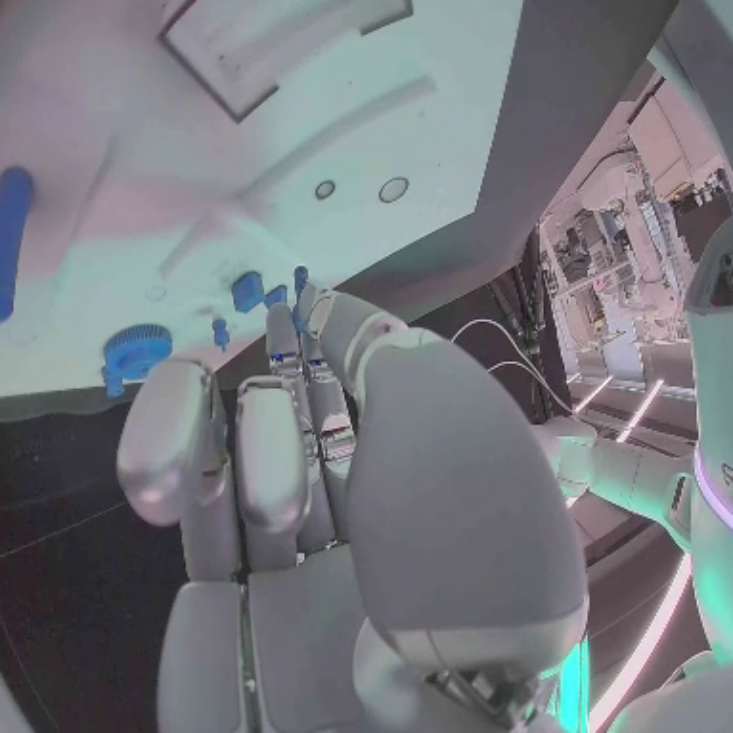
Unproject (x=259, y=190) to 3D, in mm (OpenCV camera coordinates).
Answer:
(-58, -77, 122)

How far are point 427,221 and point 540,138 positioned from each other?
0.403 feet

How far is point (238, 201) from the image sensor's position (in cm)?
12.2

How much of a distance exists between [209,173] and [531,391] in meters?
0.74

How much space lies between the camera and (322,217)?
163 millimetres

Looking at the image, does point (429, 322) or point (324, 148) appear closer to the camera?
point (324, 148)

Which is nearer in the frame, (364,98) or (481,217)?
(364,98)

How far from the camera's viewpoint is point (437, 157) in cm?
15.3

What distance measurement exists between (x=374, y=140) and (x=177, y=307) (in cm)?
16.9

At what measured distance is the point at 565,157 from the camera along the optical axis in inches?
7.46

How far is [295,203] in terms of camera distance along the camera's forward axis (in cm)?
14.2

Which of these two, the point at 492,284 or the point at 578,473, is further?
the point at 492,284

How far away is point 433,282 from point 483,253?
0.315 ft

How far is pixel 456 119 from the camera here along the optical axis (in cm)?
12.5

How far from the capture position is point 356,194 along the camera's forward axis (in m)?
0.16

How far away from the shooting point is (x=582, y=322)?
8.616 ft

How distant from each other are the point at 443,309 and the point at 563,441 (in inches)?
15.77

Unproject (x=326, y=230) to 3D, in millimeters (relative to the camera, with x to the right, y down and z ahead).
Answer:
(-30, -80, 179)

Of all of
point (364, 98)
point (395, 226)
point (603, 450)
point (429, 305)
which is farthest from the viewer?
point (429, 305)

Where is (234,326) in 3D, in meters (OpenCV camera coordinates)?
(-0.139, -0.035, 0.252)

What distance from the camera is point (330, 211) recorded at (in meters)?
0.16

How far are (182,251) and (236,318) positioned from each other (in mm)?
114

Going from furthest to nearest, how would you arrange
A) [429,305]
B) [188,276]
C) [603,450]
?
[429,305] → [603,450] → [188,276]
